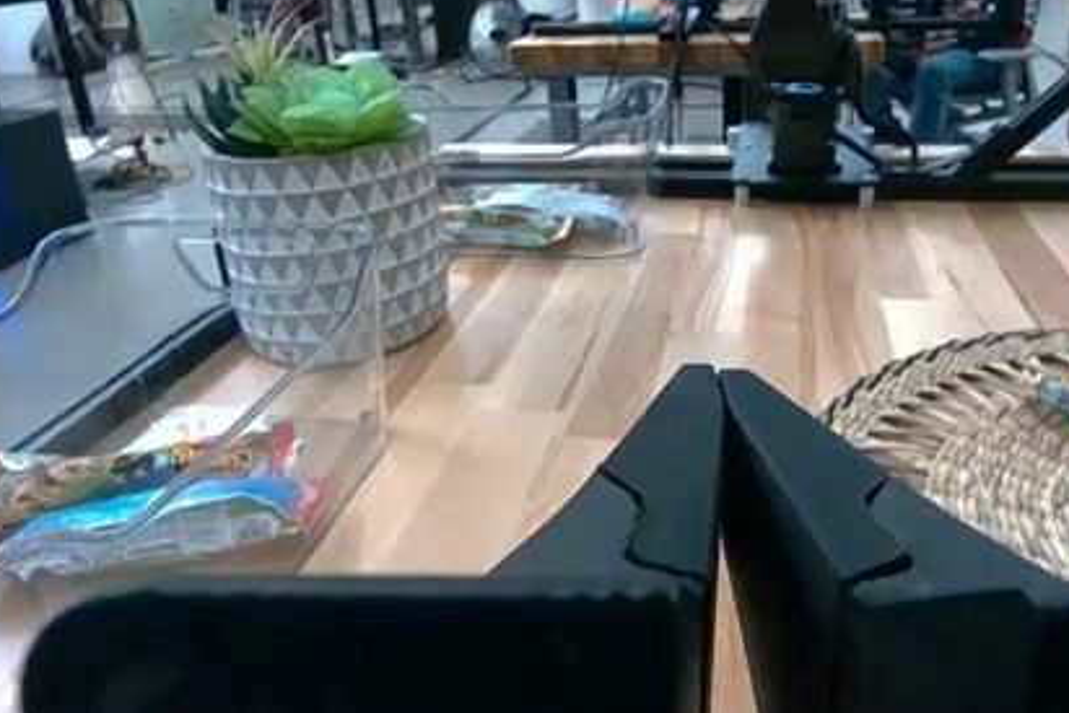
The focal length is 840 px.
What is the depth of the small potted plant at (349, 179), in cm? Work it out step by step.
Real size ~ 12.3 cm
Endpoints: (216, 212), (433, 160)
Size in the image = sqrt((433 - 216)**2 + (212 - 160)**2) = 223 px
Distance from the camera = focal length * real size / size in the image = 840 * 12.3 / 223 = 46.3 cm
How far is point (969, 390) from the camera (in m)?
0.44
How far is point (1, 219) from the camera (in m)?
3.17
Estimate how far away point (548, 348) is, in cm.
50.9
